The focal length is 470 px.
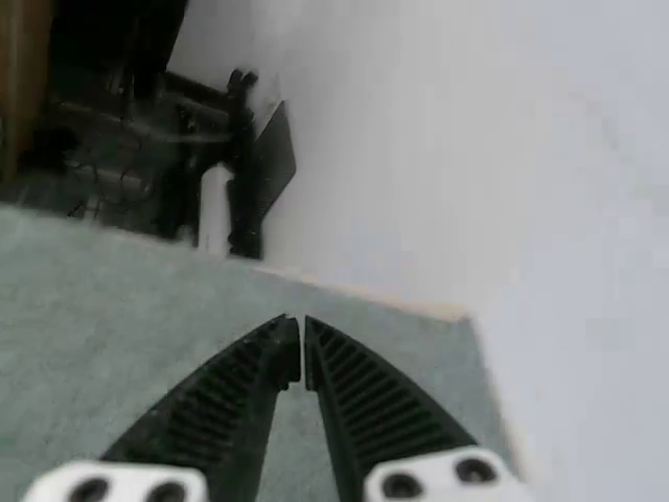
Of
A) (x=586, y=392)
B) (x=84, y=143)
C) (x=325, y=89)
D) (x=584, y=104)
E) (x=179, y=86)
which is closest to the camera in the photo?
(x=586, y=392)

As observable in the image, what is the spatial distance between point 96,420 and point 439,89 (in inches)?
23.32

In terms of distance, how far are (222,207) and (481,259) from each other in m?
0.809

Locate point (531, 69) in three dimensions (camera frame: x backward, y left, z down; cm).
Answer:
(-53.7, -22.8, -19.8)

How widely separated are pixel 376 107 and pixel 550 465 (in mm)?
604

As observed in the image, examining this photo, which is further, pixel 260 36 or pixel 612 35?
pixel 260 36

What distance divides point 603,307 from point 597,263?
41 millimetres

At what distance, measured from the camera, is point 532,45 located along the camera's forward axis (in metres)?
0.541

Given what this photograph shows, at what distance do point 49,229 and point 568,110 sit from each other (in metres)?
0.480

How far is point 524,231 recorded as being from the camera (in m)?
0.503

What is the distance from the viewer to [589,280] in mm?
430

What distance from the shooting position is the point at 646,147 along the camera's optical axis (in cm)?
40.7

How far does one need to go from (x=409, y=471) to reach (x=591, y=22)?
0.541 m

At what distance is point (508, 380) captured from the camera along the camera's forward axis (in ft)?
1.575

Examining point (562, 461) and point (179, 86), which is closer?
point (562, 461)

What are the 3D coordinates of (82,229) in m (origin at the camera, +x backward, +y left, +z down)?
(-0.350, 0.181, -0.011)

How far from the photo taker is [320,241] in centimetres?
90.5

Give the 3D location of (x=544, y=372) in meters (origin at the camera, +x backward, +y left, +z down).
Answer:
(-0.449, -0.202, 0.120)

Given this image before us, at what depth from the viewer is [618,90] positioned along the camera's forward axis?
44.0 cm

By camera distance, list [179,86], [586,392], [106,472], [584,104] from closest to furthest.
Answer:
[106,472] < [586,392] < [584,104] < [179,86]

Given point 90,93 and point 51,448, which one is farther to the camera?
point 90,93

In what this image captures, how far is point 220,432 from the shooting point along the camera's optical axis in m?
0.085

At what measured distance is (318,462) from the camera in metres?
0.348
